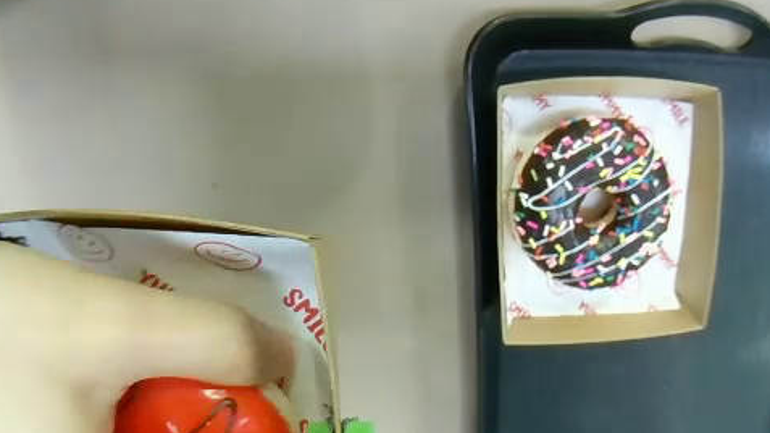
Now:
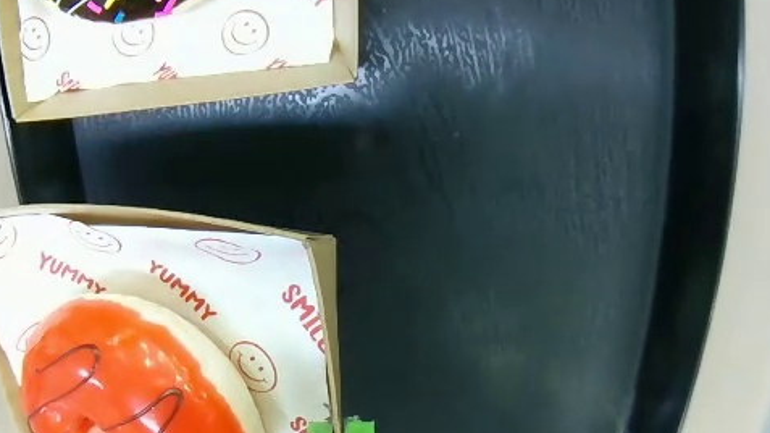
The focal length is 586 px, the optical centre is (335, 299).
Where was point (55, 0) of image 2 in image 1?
[554, 274]
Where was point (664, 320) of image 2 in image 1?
out of view
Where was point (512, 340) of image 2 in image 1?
[720, 432]
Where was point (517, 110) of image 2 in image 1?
[743, 315]
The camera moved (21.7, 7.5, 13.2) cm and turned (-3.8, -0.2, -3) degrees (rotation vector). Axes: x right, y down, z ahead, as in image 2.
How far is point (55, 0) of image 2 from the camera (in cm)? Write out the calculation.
Match in image 1: (554, 274)
Lens distortion: too large to triangulate
Depth ≈ 16.6 cm
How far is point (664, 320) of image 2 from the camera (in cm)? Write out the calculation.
Match in image 1: out of view, so can't triangulate
Depth ≈ 23.5 cm
